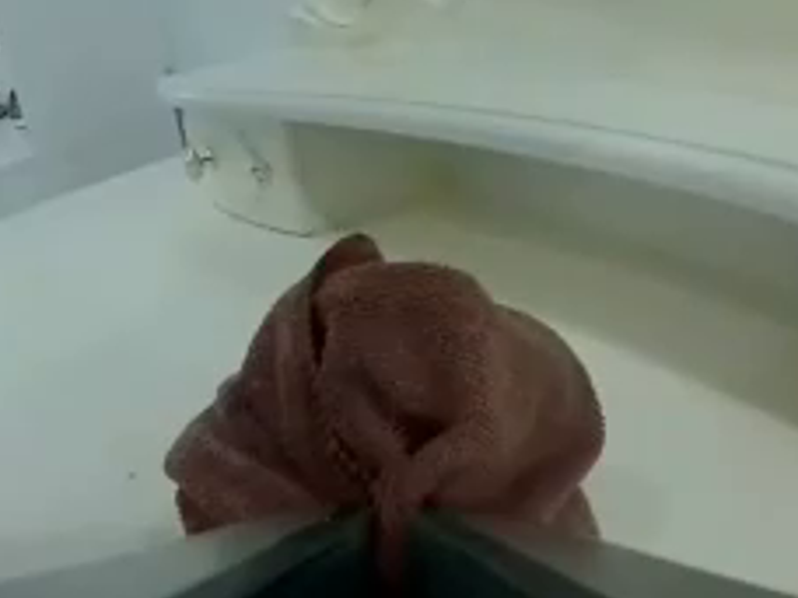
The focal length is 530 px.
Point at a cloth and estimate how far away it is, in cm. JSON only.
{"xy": [393, 393], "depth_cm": 10.7}
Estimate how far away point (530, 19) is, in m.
0.253
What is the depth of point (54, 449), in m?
0.169
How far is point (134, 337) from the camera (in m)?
0.230
